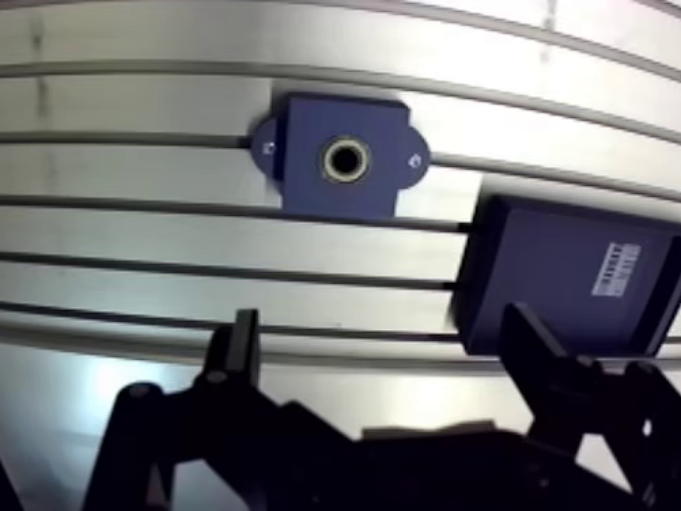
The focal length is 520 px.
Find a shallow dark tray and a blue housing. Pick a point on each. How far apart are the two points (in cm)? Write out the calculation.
Shallow dark tray: pixel (574, 279), depth ≈ 38.5 cm
Blue housing: pixel (309, 170), depth ≈ 32.5 cm
Difference across the image ≈ 23.3 cm
Depth difference = 38.5 - 32.5 = 6.0 cm
Distance = √(difference across the image² + depth difference²) = √(23.3² + 6.0²) = 24.1 cm
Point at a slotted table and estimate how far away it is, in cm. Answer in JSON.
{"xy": [98, 224], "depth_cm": 37.0}
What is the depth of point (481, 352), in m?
0.39
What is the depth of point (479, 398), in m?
0.44
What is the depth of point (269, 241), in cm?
37.7
